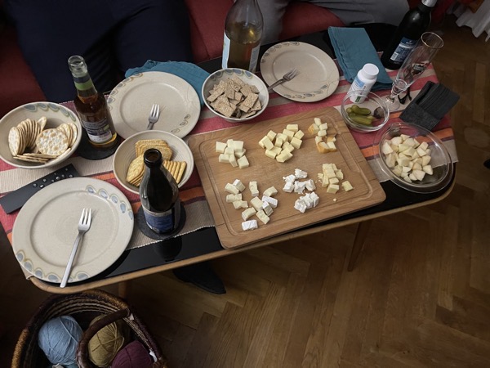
distance camera to pixel x=138, y=222 ... 1.2 meters.
distance from the white ceramic plate at x=61, y=231 to the blue fabric napkin at x=177, y=70 ... 0.5 meters.
camera depth of the silver fork at x=75, y=248 ... 1.2 meters.
more distant: the white ceramic plate at x=61, y=231 or the blue fabric napkin at x=177, y=70 ... The blue fabric napkin.
depth reading for the brown glass bottle at x=91, y=107 ... 1.2 meters.
the white ceramic bowl at x=131, y=155 vs pixel x=268, y=289 farther ... Pixel x=268, y=289.
pixel x=268, y=289 ↔ the white ceramic bowl at x=131, y=155 distance ... 0.8 meters.
